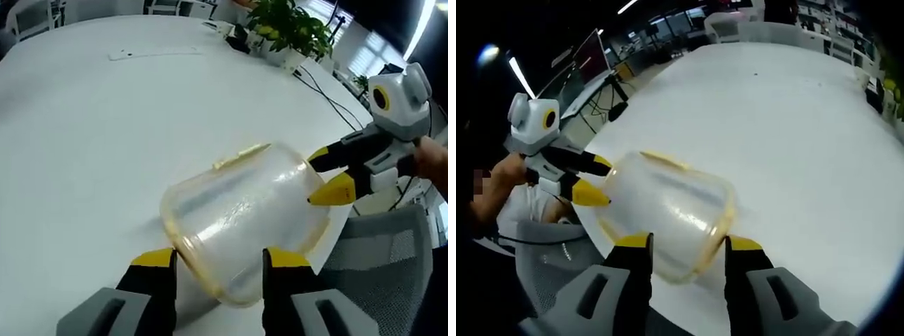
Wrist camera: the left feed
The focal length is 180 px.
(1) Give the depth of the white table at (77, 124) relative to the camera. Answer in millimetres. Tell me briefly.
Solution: The depth is 199 mm.
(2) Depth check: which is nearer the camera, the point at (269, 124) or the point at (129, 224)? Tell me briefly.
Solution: It's the point at (129, 224).
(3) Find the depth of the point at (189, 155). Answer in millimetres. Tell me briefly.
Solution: Close to 244 mm.
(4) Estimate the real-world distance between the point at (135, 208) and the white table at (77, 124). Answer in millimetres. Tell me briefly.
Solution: About 161 mm.
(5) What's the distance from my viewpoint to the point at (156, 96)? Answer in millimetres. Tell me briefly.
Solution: Its depth is about 289 mm.
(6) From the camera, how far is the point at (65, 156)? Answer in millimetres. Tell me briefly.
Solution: 169 mm, roughly.
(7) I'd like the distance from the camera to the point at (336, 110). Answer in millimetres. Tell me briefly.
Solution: That's 672 mm.
